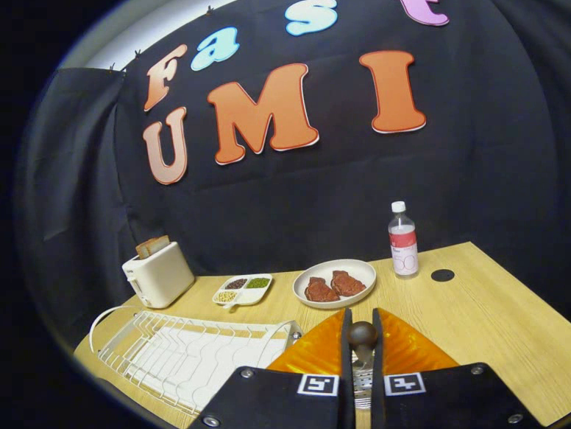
Please tell me the depth of the white plate located at (335, 283) as seen from the camera. No need to be exact. 50cm
What depth would a depth sensor at the camera report for the bottle located at (403, 240)? No need to be exact. 43cm
Depth of the worktop located at (471, 320) from the viewer? No need to be exact. 26cm
Seen from the camera, which is farther off, the dark round knob located at (362, 333) or the point at (293, 233)? The point at (293, 233)
What's the depth of the orange plate located at (412, 349) in this frame? No need to be exact. 8cm
When you look at this photo, can you tell me which of the two, the point at (426, 44) or the point at (208, 148), is positioned farther away from the camera that took it? The point at (208, 148)
Do you think the point at (413, 187) or the point at (260, 258) is closer to the camera? The point at (413, 187)
